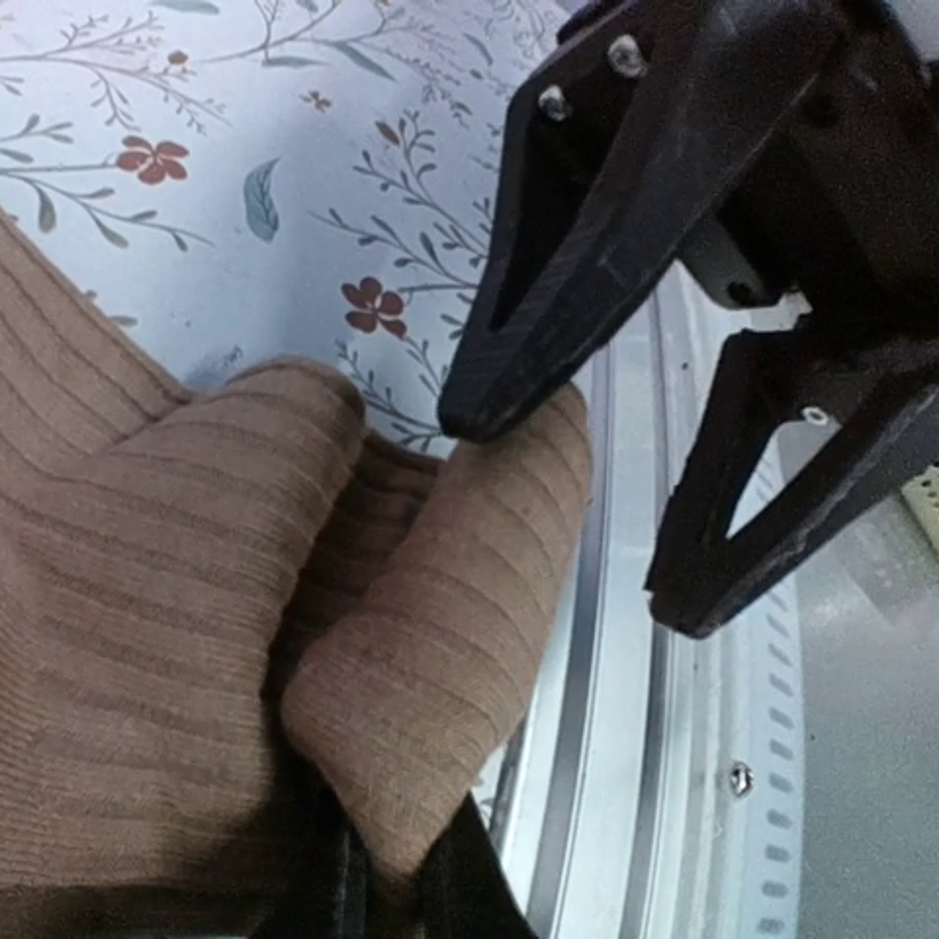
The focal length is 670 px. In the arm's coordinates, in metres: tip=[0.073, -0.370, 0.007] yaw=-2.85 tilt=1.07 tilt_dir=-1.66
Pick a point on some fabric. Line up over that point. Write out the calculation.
Fabric: pixel (40, 548)
Going straight down, the gripper lands at: (364, 797)
Error right in the image ≈ -0.057 m
Error up in the image ≈ 0.028 m
Image right, in the arm's axes = (cos(yaw), sin(yaw)) = (cos(-2.85), sin(-2.85)) = (-0.958, -0.287)
Image up, in the arm's axes = (-sin(yaw), cos(yaw)) = (0.287, -0.958)
Move = error right * image right + error up * image up = -0.057 * (-0.958, -0.287) + 0.028 * (0.287, -0.958) = (0.063, -0.010) m
New position = tip + move = (0.073, -0.370) + (0.063, -0.010) = (0.136, -0.380) m
Length of the move = sqrt(0.063^2 + (-0.010)^2) = 0.064 m
Already lined up (within 0.02 m)? 0.064 >= 0.02, so no
